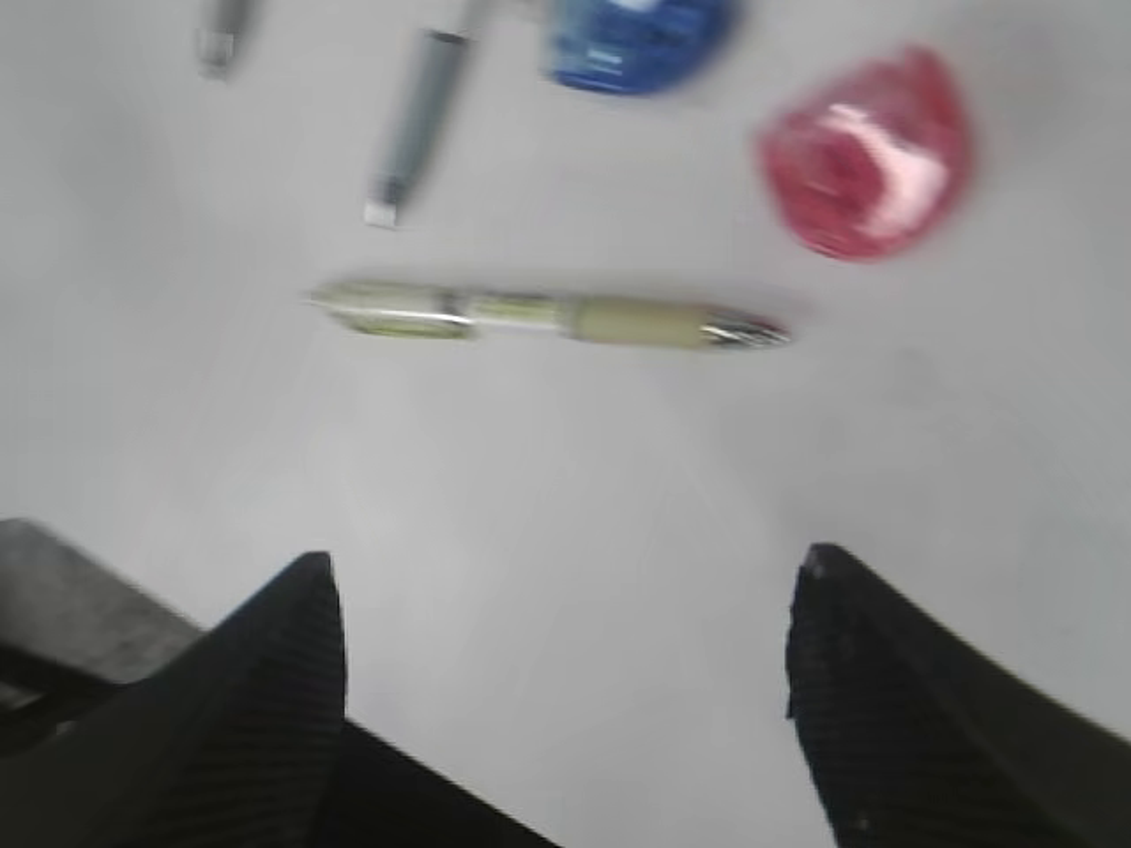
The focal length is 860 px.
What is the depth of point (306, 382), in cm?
28.8
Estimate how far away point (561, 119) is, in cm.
22.4
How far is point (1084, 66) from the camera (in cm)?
16.9
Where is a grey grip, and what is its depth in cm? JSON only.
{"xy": [446, 48], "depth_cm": 22.6}
